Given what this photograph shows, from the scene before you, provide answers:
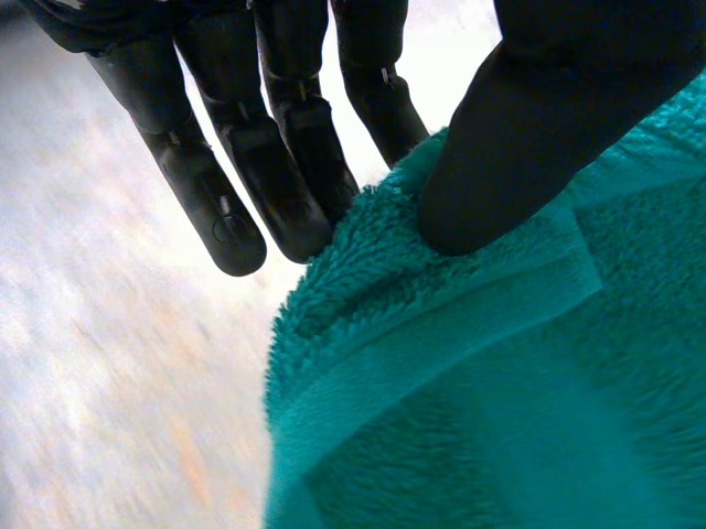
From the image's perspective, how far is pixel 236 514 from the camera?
462 millimetres

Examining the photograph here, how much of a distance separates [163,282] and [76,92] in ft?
1.731

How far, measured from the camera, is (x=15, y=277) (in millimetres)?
648

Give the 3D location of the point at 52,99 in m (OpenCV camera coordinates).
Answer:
(-0.603, -0.338, 0.858)

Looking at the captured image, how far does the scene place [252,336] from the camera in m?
0.567

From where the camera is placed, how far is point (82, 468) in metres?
0.503

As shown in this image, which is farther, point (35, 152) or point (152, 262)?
point (35, 152)

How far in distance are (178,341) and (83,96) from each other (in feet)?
1.971

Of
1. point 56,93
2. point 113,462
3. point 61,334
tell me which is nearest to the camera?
point 113,462

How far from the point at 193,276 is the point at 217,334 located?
10.2 cm

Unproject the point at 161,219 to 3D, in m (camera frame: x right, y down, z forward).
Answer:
(-0.300, -0.076, 0.673)

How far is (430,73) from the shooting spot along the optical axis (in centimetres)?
74.3

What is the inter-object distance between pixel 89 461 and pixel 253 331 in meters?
0.239

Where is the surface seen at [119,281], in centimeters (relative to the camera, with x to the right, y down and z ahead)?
(-34.1, 1.9, 62.6)

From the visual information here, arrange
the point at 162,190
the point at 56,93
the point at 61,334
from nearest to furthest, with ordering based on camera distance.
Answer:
the point at 61,334
the point at 162,190
the point at 56,93

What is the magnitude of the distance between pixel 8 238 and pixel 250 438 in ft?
1.749

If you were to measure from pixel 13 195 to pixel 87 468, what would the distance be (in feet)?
1.667

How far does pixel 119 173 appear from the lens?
2.396 feet

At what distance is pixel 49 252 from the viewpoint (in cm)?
66.6

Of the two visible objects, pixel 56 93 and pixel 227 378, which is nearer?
pixel 227 378

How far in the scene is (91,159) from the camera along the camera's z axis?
0.758 metres

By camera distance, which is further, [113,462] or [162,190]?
[162,190]

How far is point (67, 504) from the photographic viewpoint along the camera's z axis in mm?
484
